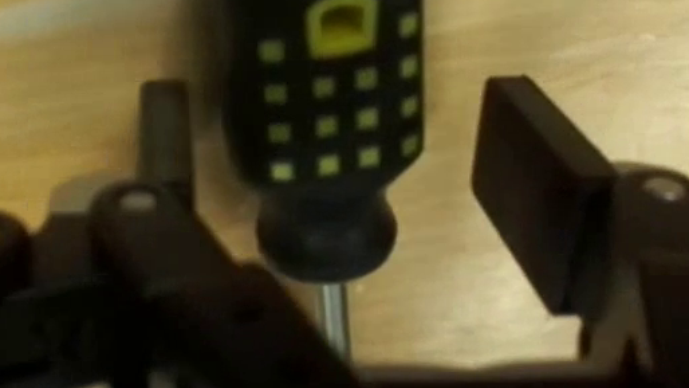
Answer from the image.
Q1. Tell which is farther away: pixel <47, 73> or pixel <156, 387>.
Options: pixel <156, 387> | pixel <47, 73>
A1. pixel <47, 73>

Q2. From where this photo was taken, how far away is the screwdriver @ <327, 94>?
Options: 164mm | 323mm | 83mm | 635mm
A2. 164mm

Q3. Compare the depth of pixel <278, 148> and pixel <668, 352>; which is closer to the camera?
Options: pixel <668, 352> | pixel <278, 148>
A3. pixel <668, 352>

